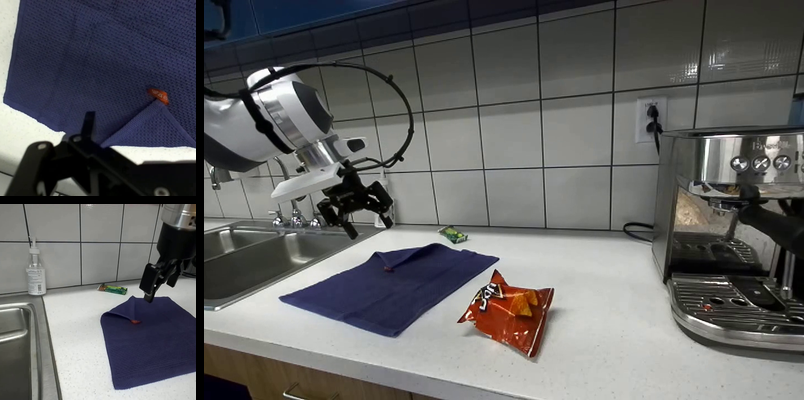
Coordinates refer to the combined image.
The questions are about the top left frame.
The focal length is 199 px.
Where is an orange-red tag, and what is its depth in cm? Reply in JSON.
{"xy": [159, 95], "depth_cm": 28.2}
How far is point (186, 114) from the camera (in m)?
0.293
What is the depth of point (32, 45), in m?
0.291
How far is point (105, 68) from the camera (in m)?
0.283
